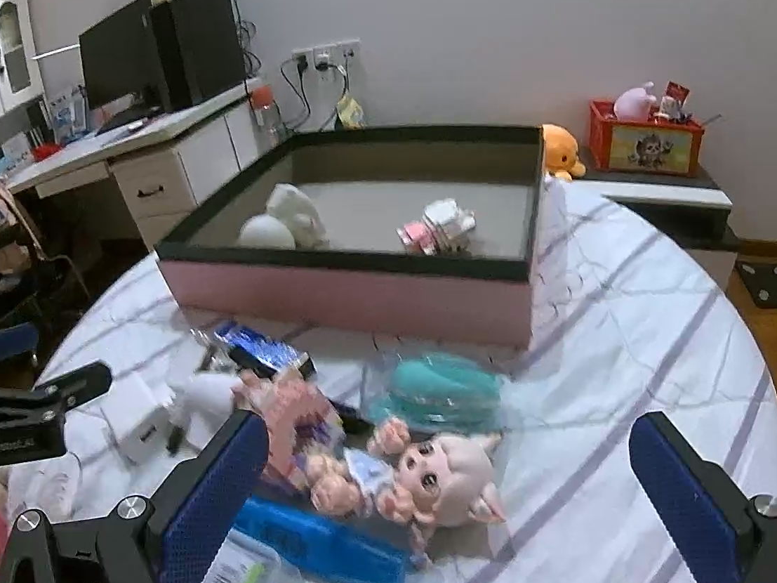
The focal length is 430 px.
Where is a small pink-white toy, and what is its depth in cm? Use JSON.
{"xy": [444, 228], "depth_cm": 30.8}
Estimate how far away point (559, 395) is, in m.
0.218
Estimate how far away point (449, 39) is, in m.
1.190
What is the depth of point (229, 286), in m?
0.278
